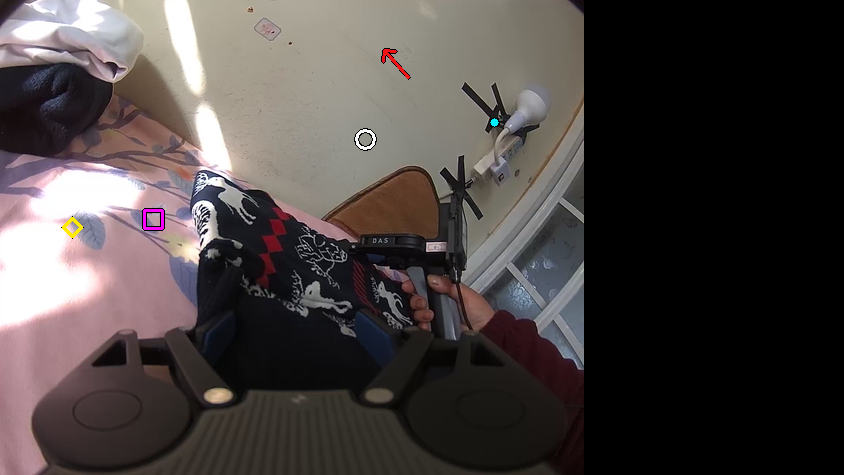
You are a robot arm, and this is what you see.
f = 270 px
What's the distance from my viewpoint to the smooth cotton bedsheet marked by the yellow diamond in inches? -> 4.9
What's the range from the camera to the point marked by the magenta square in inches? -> 7.4
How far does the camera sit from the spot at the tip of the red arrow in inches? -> 12.5
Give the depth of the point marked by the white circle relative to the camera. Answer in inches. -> 16.1
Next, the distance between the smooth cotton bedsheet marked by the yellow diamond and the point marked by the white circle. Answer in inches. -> 16.2
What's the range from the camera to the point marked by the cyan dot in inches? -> 16.6
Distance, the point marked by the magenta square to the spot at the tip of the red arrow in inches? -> 15.5
